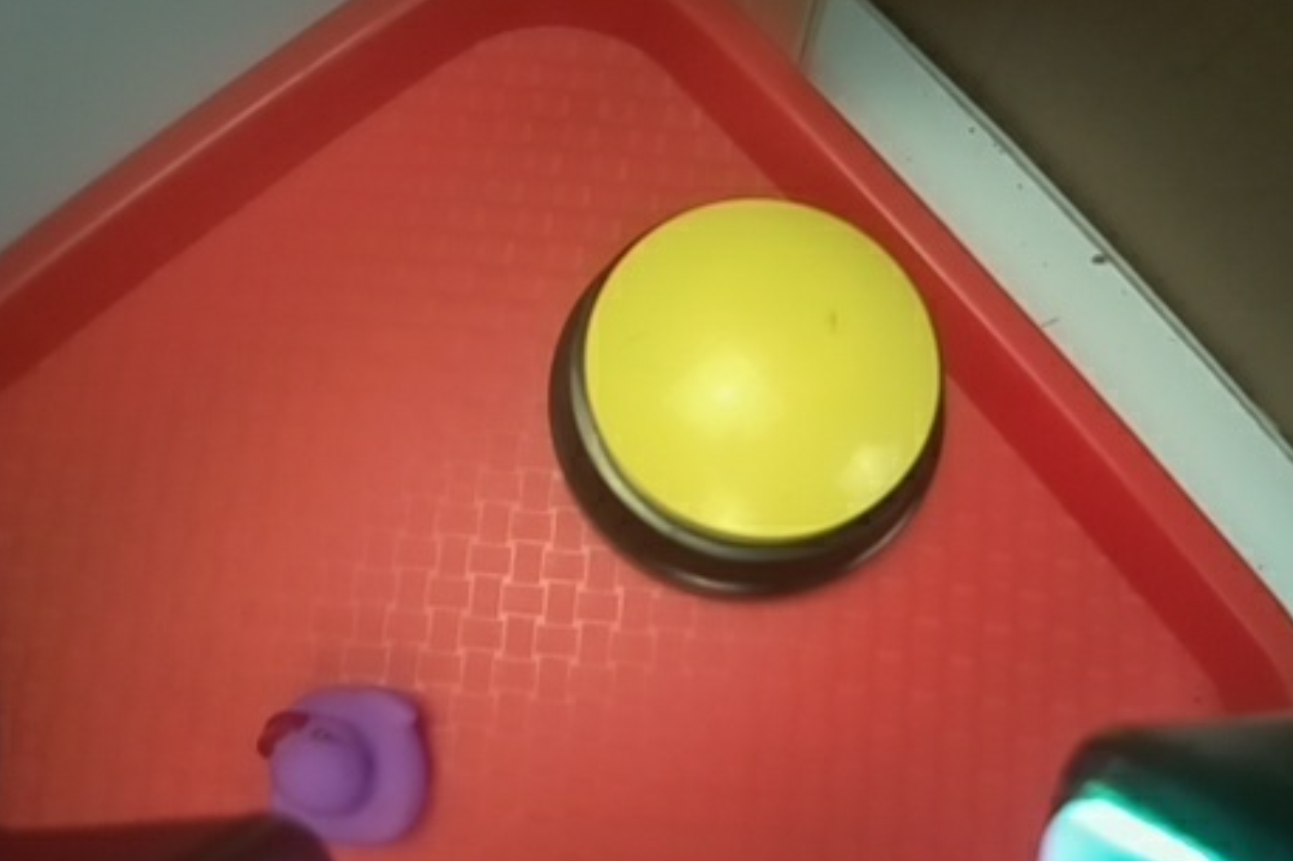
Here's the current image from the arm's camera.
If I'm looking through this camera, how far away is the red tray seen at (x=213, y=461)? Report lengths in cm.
20.5 cm
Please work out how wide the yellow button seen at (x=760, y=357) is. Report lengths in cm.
6.9 cm
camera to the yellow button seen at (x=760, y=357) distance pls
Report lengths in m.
0.176 m
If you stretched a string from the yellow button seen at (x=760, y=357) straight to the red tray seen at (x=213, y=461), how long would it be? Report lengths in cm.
12.6 cm
